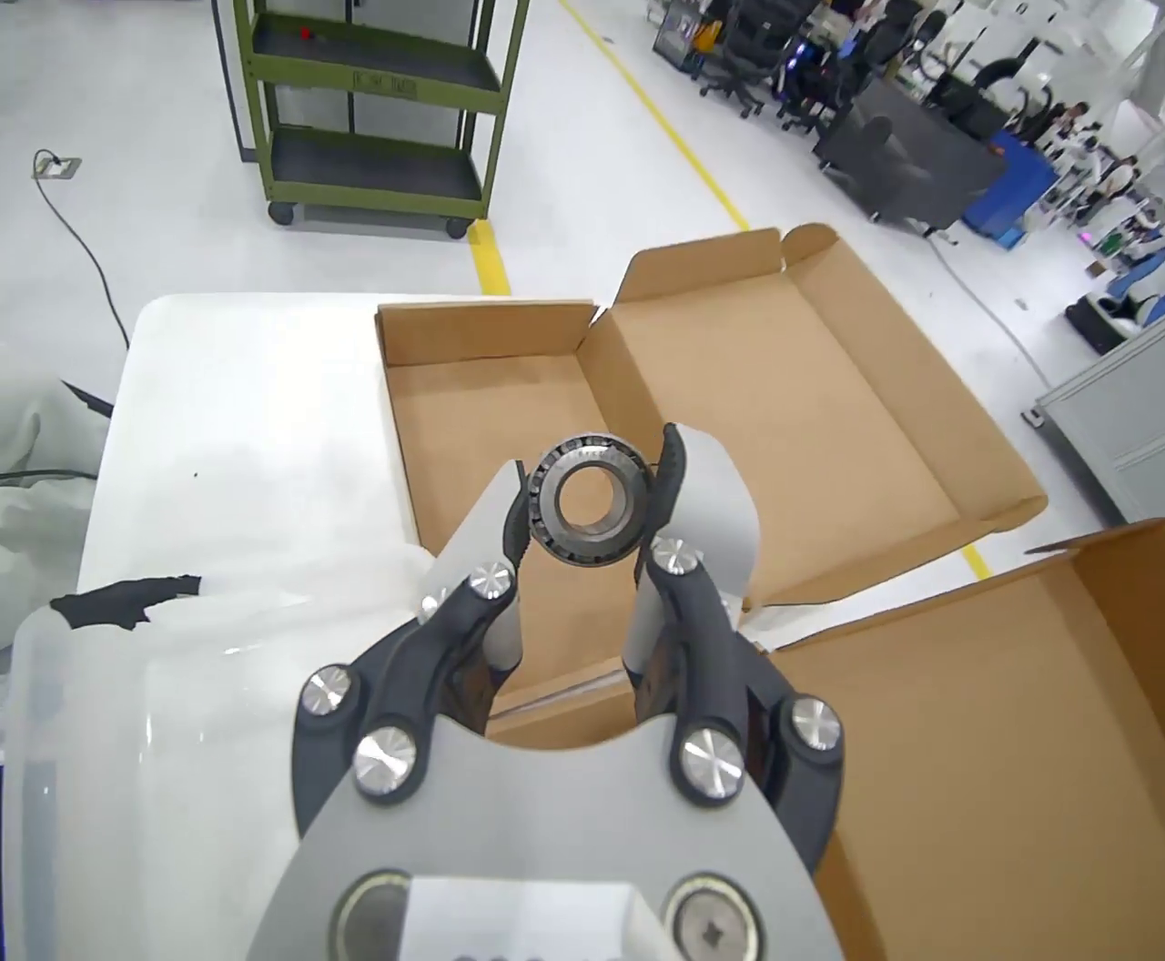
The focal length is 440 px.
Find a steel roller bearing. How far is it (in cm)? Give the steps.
Location: (604, 541)
Opposite edges: (590, 434), (590, 566)
Apparent size = 566 - 434 = 132 px
Actual size ≈ 3.7 cm
Distance from the camera = focal length · actual size / apparent size = 440 · 3.7 / 132 = 12.3 cm
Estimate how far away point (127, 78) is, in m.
1.39
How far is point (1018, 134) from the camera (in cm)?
228.3
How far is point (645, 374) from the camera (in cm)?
39.5
